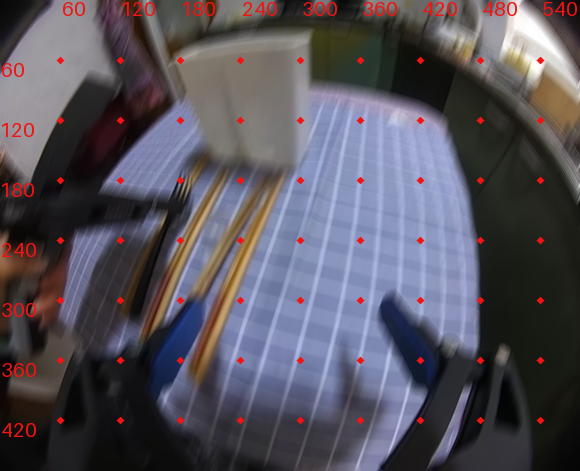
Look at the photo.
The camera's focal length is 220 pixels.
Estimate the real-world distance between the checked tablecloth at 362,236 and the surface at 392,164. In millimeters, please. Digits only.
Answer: 131
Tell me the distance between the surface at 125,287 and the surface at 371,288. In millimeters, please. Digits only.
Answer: 285
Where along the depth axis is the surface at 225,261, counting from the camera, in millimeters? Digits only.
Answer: 229
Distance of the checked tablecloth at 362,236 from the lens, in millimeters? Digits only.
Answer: 230
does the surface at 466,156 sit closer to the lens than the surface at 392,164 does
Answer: no
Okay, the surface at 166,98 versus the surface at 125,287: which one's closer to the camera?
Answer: surface at 125,287
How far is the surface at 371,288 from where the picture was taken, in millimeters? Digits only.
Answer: 202
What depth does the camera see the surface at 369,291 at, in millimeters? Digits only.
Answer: 201
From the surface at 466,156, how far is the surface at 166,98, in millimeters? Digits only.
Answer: 1542
